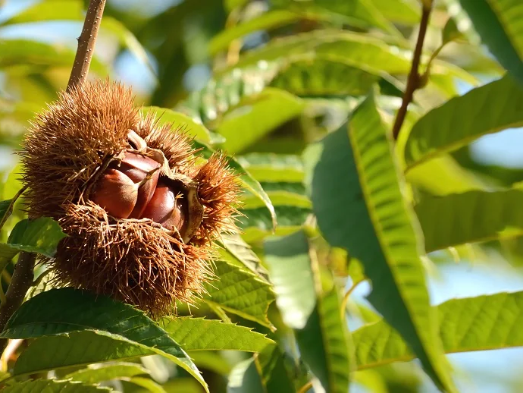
Prompt: The chestnut cluster, length end to end?
Response: Roughly 3.6 cm

Prompt: How far off is the green leaf at 128,349 from the chestnut cluster at 140,192?
Response: Roughly 6.1 cm

